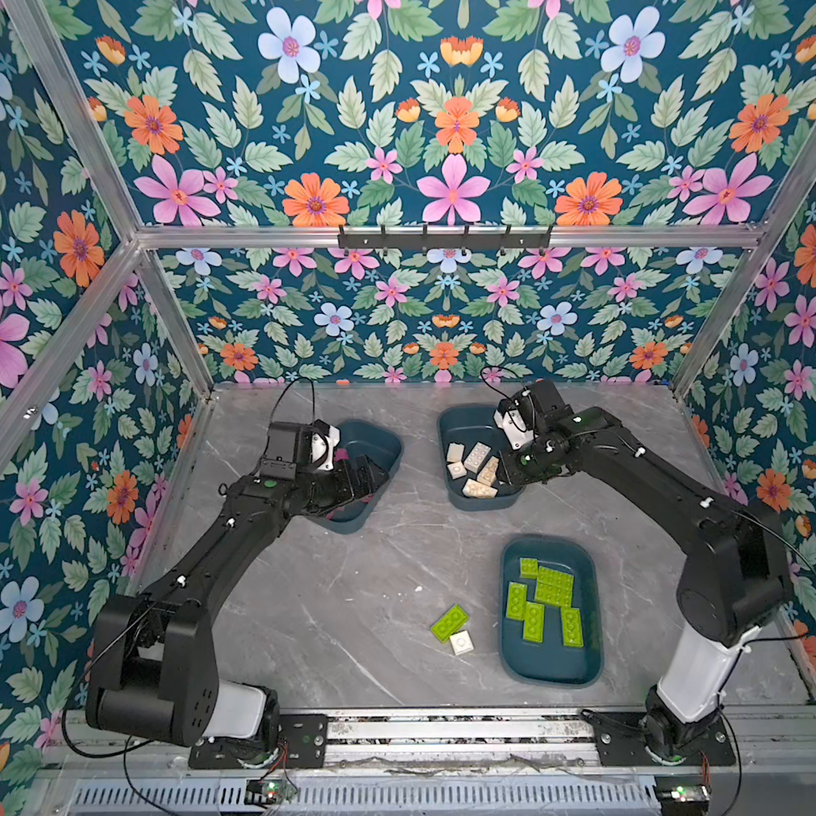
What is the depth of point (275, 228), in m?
0.938
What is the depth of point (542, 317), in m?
1.117
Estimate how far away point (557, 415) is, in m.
0.710
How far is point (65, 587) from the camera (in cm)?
80.4
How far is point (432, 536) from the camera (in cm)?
97.2
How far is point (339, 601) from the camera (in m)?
0.895
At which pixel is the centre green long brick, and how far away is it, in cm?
(517, 600), 88.4 cm
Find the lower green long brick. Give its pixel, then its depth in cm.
(455, 617), 87.0 cm
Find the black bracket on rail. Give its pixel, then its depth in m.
(425, 242), 0.933 m
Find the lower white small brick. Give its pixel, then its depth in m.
(461, 642), 0.837 m
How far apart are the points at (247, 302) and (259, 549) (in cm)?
66.5
